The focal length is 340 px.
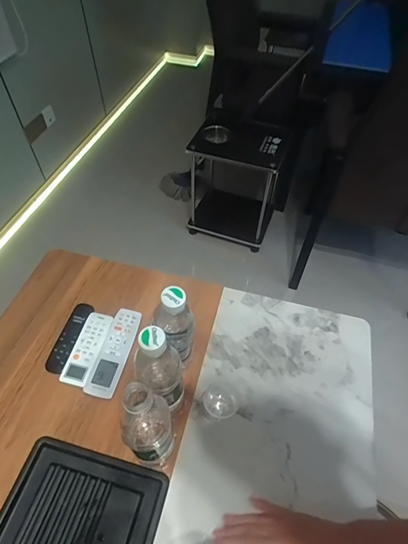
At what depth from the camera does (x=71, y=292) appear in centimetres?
69.7

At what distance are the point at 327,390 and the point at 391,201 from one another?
3.051ft

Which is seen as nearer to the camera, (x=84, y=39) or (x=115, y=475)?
(x=115, y=475)

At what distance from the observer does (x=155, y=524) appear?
467 mm

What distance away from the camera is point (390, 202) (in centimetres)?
125.2

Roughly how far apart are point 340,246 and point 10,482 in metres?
1.868

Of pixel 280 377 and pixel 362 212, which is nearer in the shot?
pixel 280 377

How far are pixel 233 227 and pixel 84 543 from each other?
165.9cm

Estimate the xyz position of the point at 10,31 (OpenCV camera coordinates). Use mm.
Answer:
(-866, -1078, 1517)

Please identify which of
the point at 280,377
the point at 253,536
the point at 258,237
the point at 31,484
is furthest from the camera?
the point at 258,237

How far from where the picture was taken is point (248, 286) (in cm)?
200.9

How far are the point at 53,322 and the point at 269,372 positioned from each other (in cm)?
42.0

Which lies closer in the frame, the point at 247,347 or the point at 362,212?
the point at 247,347

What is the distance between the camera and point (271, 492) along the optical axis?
0.495 m

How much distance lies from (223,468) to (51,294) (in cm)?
45.7

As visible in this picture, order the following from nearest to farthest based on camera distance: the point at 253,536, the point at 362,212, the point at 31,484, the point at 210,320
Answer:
the point at 253,536 → the point at 31,484 → the point at 210,320 → the point at 362,212

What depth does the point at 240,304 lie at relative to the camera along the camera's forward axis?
691 millimetres

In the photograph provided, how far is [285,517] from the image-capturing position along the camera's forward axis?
1.468 ft

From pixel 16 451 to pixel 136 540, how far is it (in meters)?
0.224

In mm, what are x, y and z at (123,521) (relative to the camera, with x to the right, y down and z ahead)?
(-110, 343, 467)

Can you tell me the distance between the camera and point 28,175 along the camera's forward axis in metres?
1.944

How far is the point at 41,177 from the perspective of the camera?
2034 mm

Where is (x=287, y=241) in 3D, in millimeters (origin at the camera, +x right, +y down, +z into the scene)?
(477, -174, 1930)
